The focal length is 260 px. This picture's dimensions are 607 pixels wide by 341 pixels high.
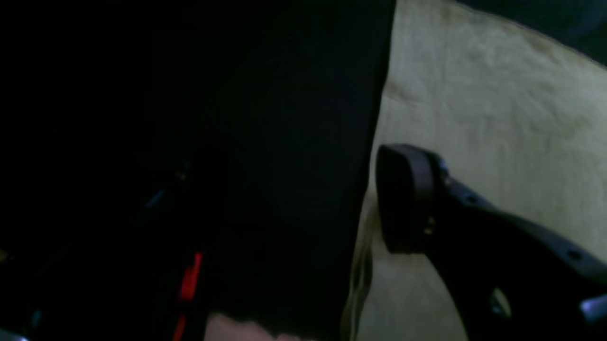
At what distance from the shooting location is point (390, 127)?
0.773 ft

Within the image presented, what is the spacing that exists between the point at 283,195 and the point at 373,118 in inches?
4.24

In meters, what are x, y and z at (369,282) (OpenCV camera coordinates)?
(0.051, 0.091, 0.213)

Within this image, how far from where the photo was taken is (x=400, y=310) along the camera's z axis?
8.40 inches

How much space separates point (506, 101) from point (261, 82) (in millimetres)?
236

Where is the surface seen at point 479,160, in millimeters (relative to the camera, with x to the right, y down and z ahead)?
(157, -12, 235)

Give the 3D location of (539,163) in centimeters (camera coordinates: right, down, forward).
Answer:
(21.8, -0.9, 23.9)

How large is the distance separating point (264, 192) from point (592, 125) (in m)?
0.328

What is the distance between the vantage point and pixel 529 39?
263 millimetres

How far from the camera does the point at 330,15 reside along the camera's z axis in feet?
0.825

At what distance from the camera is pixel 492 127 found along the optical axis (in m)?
0.242

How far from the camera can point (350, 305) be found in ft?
0.694

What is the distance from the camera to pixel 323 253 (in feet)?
0.714

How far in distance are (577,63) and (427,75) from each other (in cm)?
16.9

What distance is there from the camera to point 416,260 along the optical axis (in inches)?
8.46

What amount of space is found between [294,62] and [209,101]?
0.086 metres

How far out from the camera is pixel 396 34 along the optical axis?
252 mm

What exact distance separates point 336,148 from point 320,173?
1.08 inches
